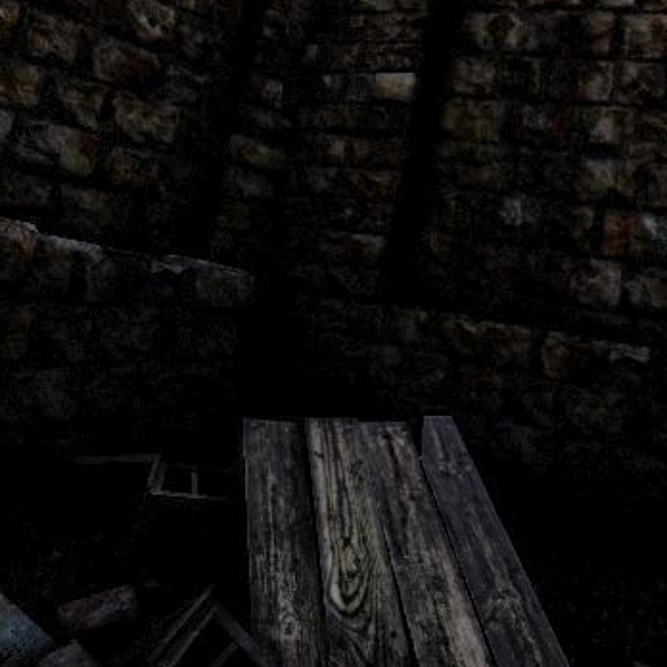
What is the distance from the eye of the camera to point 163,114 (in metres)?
6.08

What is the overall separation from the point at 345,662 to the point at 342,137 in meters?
4.61

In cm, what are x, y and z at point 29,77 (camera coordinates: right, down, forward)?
(-260, -227, 558)

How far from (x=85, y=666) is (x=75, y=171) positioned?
4.19 m

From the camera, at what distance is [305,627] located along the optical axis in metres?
3.21

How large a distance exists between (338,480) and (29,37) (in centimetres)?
465

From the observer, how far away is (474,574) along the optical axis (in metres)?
3.47

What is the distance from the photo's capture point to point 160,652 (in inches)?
102

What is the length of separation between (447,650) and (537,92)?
466 centimetres

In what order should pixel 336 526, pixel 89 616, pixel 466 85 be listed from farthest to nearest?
pixel 466 85, pixel 336 526, pixel 89 616

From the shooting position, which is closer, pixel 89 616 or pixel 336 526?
pixel 89 616

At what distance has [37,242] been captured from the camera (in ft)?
13.3

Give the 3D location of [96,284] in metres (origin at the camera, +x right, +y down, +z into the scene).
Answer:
(-1.55, -0.38, 4.49)

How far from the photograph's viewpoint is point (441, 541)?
3646mm

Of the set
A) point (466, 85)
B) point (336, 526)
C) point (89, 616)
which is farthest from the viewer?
point (466, 85)

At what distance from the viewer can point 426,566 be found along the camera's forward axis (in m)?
3.50

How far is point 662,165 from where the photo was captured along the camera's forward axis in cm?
491

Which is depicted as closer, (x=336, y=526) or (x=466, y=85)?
(x=336, y=526)

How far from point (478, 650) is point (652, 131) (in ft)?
14.2

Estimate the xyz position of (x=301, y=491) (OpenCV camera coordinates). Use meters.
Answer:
(-0.14, 0.90, 3.92)

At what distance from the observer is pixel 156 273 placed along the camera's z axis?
16.1 feet

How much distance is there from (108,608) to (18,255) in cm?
200
